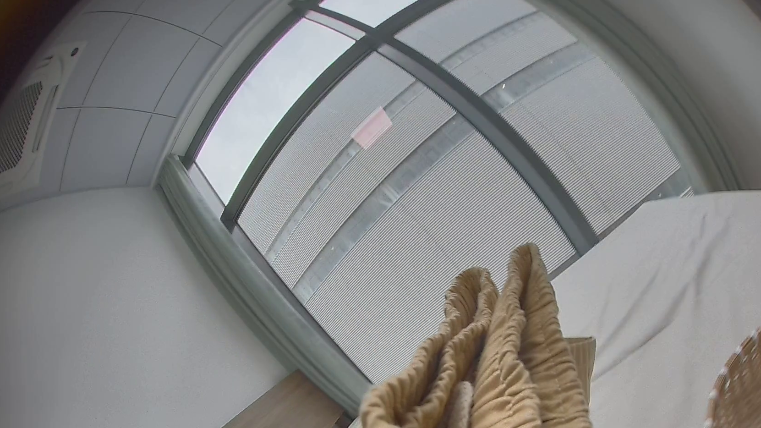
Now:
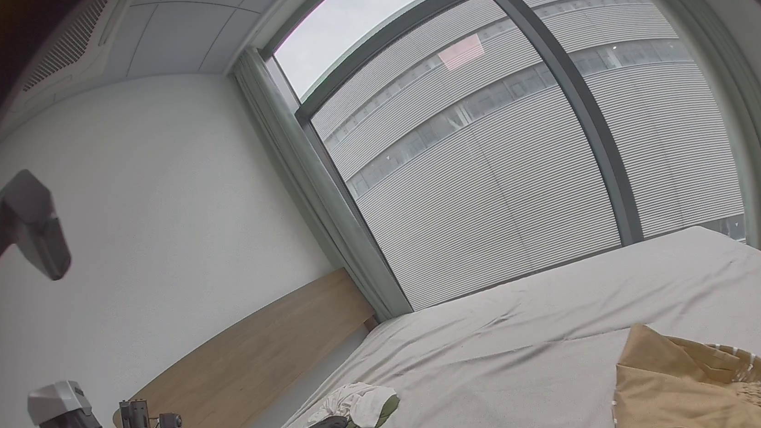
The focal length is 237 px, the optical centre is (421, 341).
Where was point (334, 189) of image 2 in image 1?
[270, 288]
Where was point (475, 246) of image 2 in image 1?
[431, 310]
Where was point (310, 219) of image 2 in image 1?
[253, 325]
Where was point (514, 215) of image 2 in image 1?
[461, 265]
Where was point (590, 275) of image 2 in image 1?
[564, 298]
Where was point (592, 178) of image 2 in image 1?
[526, 201]
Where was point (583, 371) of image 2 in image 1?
[626, 427]
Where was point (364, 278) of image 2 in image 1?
[323, 376]
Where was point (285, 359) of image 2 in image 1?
out of view
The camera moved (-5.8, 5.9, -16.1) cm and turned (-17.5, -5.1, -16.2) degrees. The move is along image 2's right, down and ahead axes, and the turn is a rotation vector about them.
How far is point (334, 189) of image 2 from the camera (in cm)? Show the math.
In image 1: (270, 288)
Lens distortion: too large to triangulate
Depth by eye ~ 124.5 cm
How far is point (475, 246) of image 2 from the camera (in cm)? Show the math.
In image 1: (431, 310)
Lens distortion: small
Without the rotation = (431, 310) rotated by (17.5, 5.1, 16.2) degrees = (474, 239)
Shift in y = 239 - 246 = -7 px, too small to triangulate
Depth by eye ~ 128.7 cm
